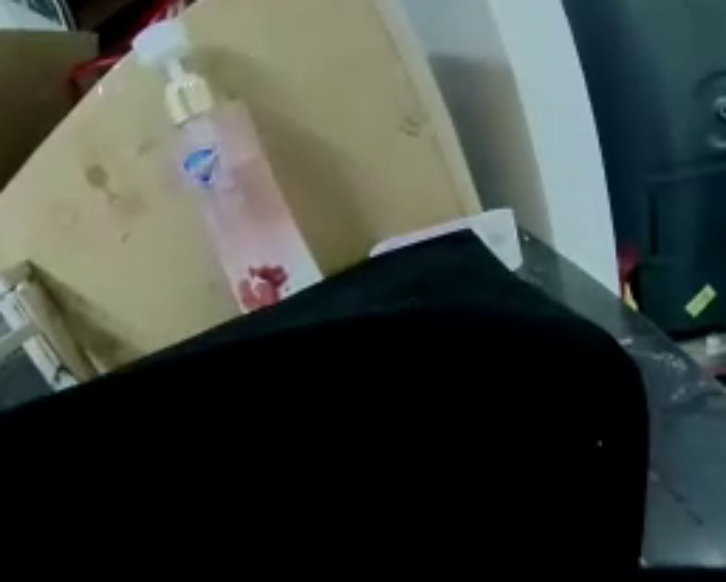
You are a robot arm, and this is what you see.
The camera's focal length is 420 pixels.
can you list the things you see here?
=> a pinkish pump bottle, a brown cardboard-like surface, a big black shape in front, a curved white panel and something dark on the right with a small yellow-green label.
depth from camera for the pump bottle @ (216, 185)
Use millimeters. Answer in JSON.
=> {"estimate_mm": 292}
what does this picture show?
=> a tilted, slightly blurry view of a pinkish pump bottle against a stained brown surface, with a large black shape blocking the lower part.
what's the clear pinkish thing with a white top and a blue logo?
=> a pump bottle
